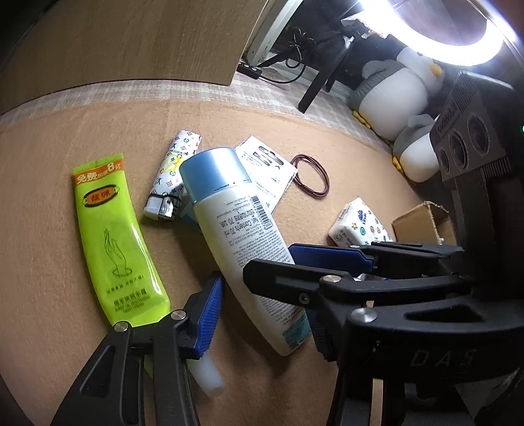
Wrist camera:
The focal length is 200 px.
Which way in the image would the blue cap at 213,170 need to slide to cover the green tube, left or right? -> left
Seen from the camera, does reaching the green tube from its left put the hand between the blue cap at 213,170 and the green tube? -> no
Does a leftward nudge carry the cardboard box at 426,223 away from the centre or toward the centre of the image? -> toward the centre
